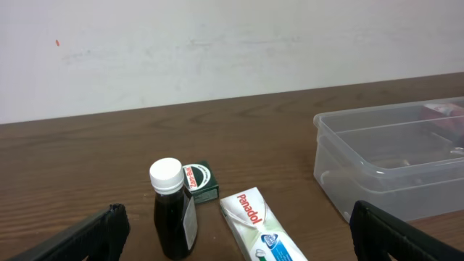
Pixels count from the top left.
Question: Compared to the bottle, is the white Panadol box near (x=266, y=245) more to the left or to the right in this photo?
Answer: right

Question: The small green box near (x=201, y=185) is staying where it is; to get the white cap near (x=167, y=171) there, must it go farther from the camera or closer to it?
Answer: farther

Question: Moving the white cap near (x=167, y=171) horizontally to reach the white Panadol box near (x=266, y=245): right or left?
Answer: right

Question: Does the white cap near (x=167, y=171) measure over 13 mm across? Yes or no?
Answer: yes

Question: Camera directions only: what left/right, up/down and forward/back move takes the white Panadol box near (x=266, y=245) to the small green box near (x=201, y=185)?
Answer: left by 75 mm / up by 40 mm / forward by 83 mm

Question: To get to the bottle, what vertical direction in the photo does the white cap near (x=167, y=171) need to move in?
Answer: down

